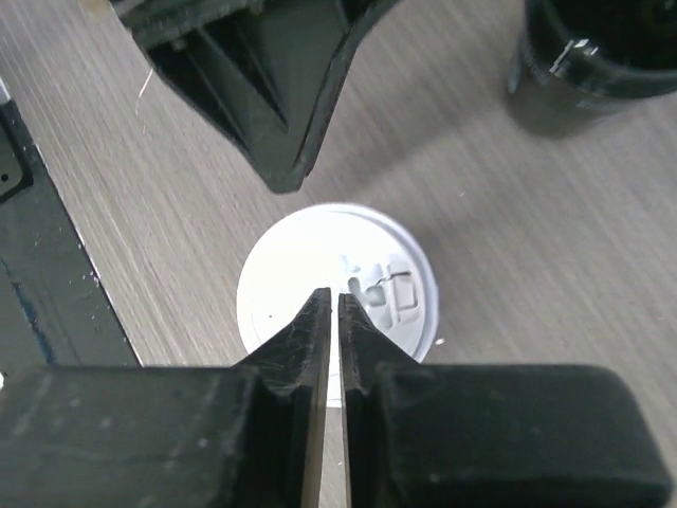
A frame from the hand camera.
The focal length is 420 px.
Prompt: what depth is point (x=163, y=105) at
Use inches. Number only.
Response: 11.9

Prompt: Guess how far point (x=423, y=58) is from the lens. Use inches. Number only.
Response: 11.0

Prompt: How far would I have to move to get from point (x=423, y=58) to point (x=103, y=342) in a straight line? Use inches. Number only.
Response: 11.8

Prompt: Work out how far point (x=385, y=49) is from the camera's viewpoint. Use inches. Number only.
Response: 11.1

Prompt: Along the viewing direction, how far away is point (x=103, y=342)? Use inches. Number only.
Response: 11.7

